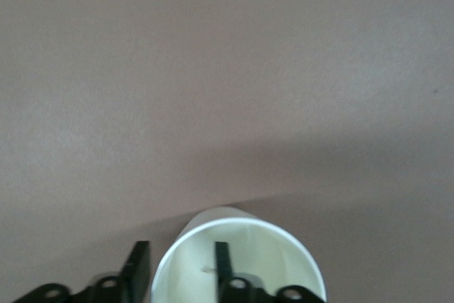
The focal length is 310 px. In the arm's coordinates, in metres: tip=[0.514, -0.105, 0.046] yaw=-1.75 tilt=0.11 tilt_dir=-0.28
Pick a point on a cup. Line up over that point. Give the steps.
Cup: pixel (262, 250)
Spot straight below the gripper: (183, 250)
Offset right in the picture ≈ 0.050 m
Offset up in the picture ≈ 0.000 m
Picture right, in the arm's axes = (cos(yaw), sin(yaw)) = (cos(-1.75), sin(-1.75)) = (-0.178, -0.984)
Picture up, in the arm's axes = (-sin(yaw), cos(yaw)) = (0.984, -0.178)
Move = offset right × picture right + offset up × picture up = 0.050 × (-0.178, -0.984) + 0.000 × (0.984, -0.178) = (-0.009, -0.049) m
Target = tip + move = (0.514, -0.105) + (-0.009, -0.049) = (0.505, -0.154) m
Distance to move = √((-0.009)² + (-0.049)²) = 0.050 m
Lined up to begin with (within 0.02 m)? 0.050 ≥ 0.02, so no
